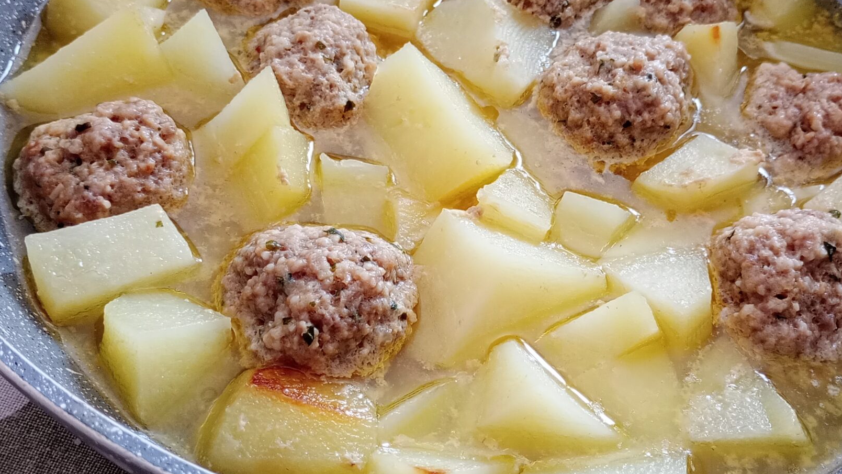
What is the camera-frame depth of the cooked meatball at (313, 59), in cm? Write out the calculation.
Edge pixels: (268, 23), (348, 123)
True span parallel to the image plane ≈ 3.5 cm
Apparent span = √((348 - 268)² + (123 - 23)²) = 128 px
Focal length ≈ 1080 px
Depth = focal length × true span / apparent span = 1080 × 3.5 / 128 = 29.5 cm
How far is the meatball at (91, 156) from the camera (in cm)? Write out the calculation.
Edge pixels: (13, 177), (190, 145)
True span parallel to the image plane ≈ 4.4 cm
Apparent span = √((190 - 13)² + (177 - 145)²) = 180 px
Depth = focal length × true span / apparent span = 1080 × 4.4 / 180 = 26.4 cm
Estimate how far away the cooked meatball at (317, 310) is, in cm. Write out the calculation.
Edge pixels: (220, 300), (417, 300)
True span parallel to the image plane ≈ 4.5 cm
Apparent span = 417 - 220 = 197 px
Depth = focal length × true span / apparent span = 1080 × 4.5 / 197 = 24.7 cm
